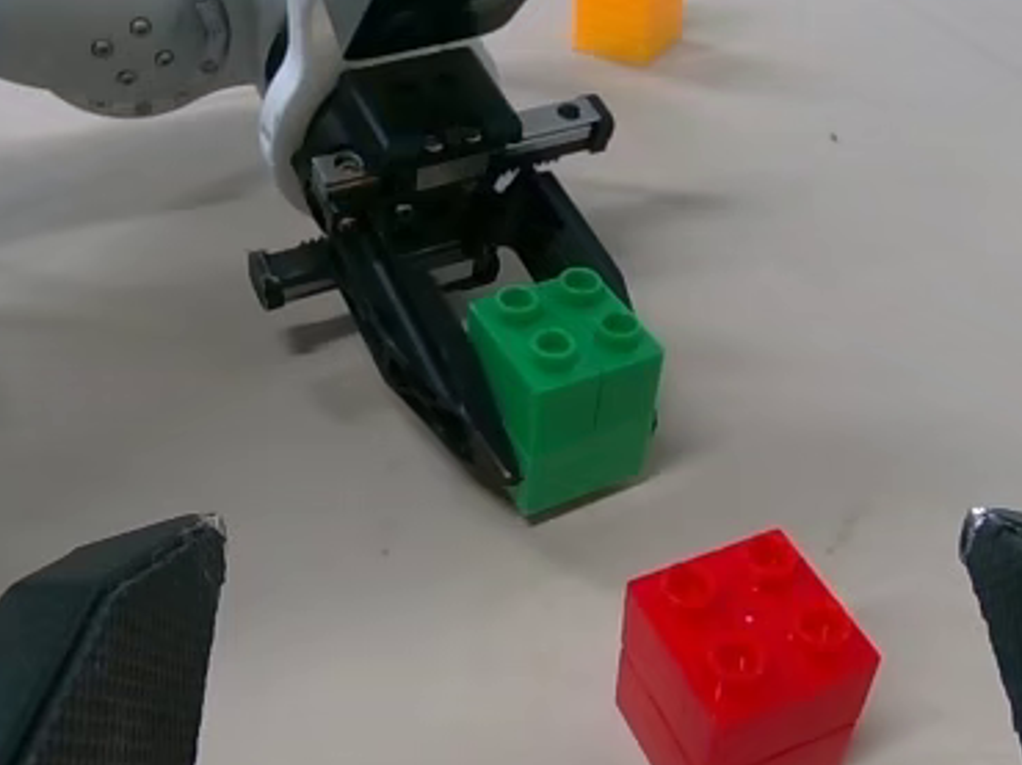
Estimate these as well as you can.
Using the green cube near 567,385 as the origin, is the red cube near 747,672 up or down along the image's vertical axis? Down
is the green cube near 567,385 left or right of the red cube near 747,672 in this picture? Left
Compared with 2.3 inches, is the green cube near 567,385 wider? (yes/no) No
